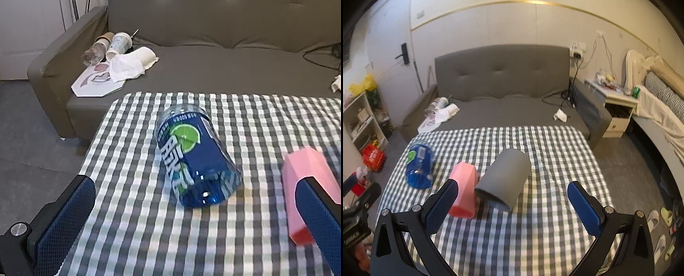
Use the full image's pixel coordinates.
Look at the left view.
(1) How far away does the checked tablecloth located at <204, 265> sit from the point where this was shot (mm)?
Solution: 213 millimetres
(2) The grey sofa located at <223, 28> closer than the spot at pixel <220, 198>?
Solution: no
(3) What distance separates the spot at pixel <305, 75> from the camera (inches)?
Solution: 32.1 inches
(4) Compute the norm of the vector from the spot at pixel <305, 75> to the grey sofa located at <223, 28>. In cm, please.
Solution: 41.6 centimetres
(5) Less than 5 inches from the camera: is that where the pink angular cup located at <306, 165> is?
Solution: no
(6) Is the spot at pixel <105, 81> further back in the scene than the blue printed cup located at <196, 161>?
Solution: yes
